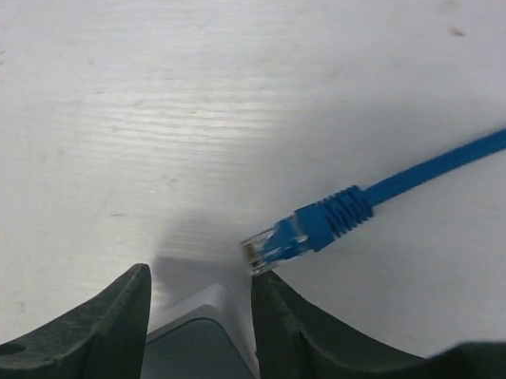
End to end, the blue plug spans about 45 mm.
